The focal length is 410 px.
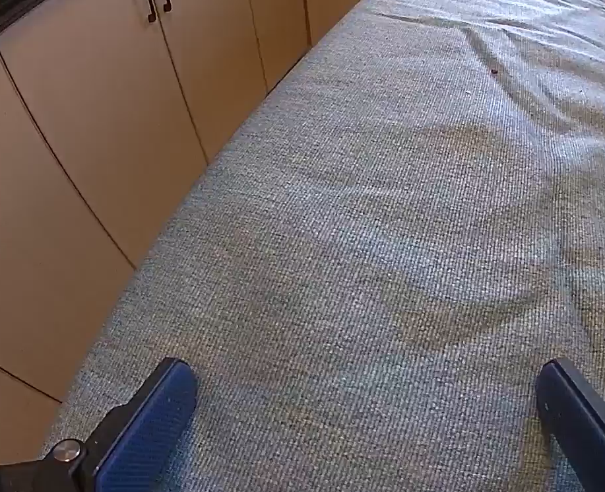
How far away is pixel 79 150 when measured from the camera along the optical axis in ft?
2.37

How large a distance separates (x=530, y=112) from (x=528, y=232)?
8.2cm

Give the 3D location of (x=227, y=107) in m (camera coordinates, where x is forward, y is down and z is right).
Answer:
(1.184, -0.418, -0.240)

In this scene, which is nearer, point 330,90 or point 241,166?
point 241,166

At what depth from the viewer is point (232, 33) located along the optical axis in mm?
1072

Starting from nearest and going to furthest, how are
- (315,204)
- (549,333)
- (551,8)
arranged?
1. (549,333)
2. (315,204)
3. (551,8)

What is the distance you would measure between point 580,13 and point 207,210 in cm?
36.0

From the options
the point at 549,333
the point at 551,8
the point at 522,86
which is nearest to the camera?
the point at 549,333

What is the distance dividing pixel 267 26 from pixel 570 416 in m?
1.40

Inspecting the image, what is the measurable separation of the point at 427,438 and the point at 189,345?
3.05 inches

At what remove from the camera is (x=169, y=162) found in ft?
3.31

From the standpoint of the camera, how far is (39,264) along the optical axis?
68.8 centimetres

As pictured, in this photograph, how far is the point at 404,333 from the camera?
4.66 inches

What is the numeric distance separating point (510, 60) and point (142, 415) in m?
0.26

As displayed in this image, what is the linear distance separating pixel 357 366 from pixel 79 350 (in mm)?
921

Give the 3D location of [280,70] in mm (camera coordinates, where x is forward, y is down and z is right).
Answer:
(1406, -646, -99)

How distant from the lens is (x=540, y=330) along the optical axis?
0.364 feet

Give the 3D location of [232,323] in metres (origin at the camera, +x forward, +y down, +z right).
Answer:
(0.127, 0.024, -0.023)

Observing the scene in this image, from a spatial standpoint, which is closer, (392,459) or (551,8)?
(392,459)

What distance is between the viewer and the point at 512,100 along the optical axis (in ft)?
0.60

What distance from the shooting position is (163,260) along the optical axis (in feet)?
0.48

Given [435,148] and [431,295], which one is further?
[435,148]

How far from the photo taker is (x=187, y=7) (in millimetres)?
862
